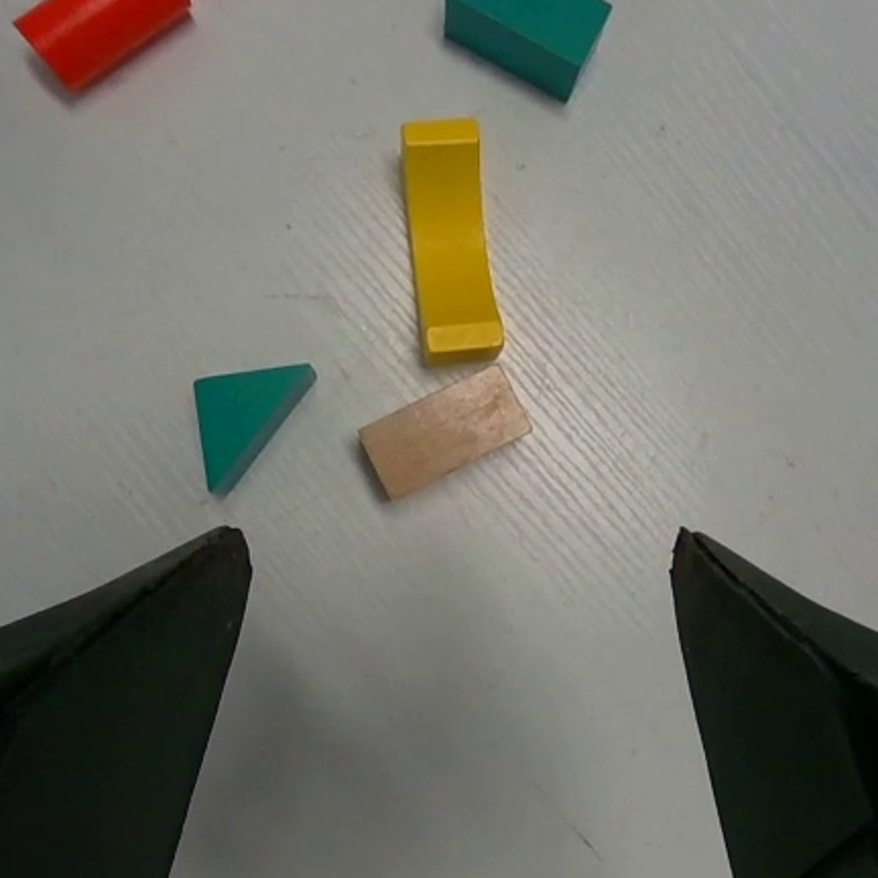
Gripper's leading side when heading for the teal triangle, camera view: left or right?
left
A box must be placed so both the teal triangle and the teal cube at <517, 13> are to its right in the image. Which one should it sit just beside, the teal cube at <517, 13> or the teal triangle?
the teal triangle
Suppose the gripper picks items starting from the bottom of the frame and working up. Which of the teal cube at <517, 13> or the yellow block at <462, 328> does it pick second?
the teal cube
